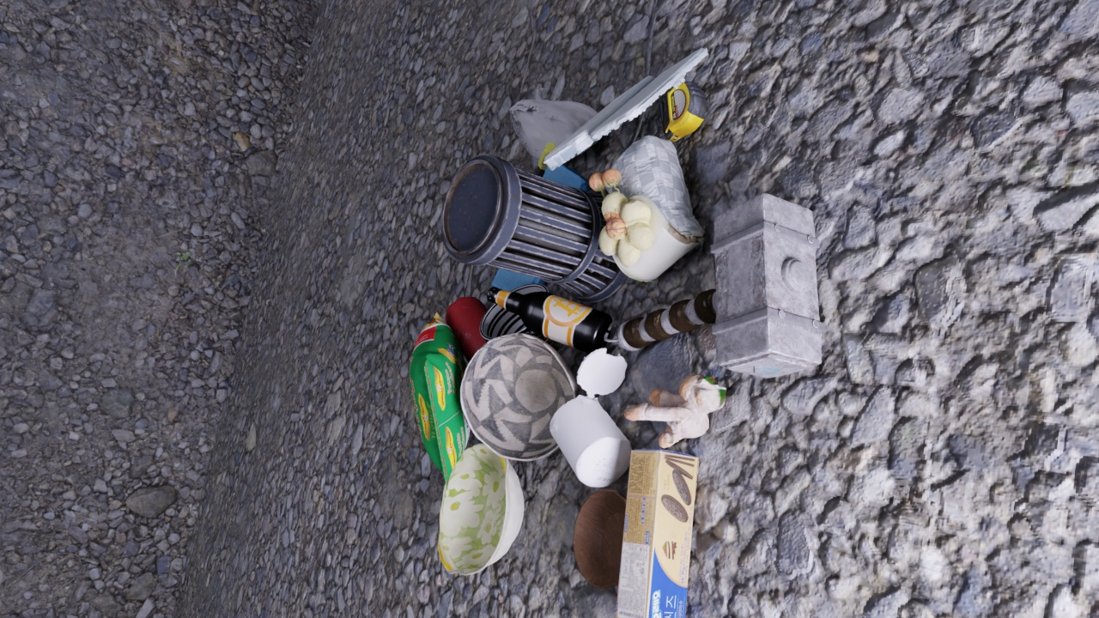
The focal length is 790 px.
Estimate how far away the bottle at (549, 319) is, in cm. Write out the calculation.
Edge pixels: (488, 293), (607, 336)
Physical size ≈ 17.4 cm
Size in the image = √((607 − 488)² + (336 − 293)²) = 127 px
Depth = focal length × physical size ÷ size in the image = 790 × 17.4 ÷ 127 = 108.2 cm
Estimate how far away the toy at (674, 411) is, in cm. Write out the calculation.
Edge pixels: (629, 420), (721, 385)
Physical size ≈ 11.1 cm
Size in the image = √((721 − 629)² + (420 − 385)²) = 98 px
Depth = focal length × physical size ÷ size in the image = 790 × 11.1 ÷ 98 = 89.5 cm
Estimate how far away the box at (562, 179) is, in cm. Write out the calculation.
Edge pixels: (570, 169), (512, 289)
Physical size ≈ 21.1 cm
Size in the image = √((570 − 512)² + (289 − 169)²) = 133 px
Depth = focal length × physical size ÷ size in the image = 790 × 21.1 ÷ 133 = 125.3 cm
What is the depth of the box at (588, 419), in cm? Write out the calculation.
Edge pixels: (594, 350), (602, 488)
Physical size ≈ 17.4 cm
Size in the image = √((602 − 594)² + (488 − 350)²) = 138 px
Depth = focal length × physical size ÷ size in the image = 790 × 17.4 ÷ 138 = 99.6 cm
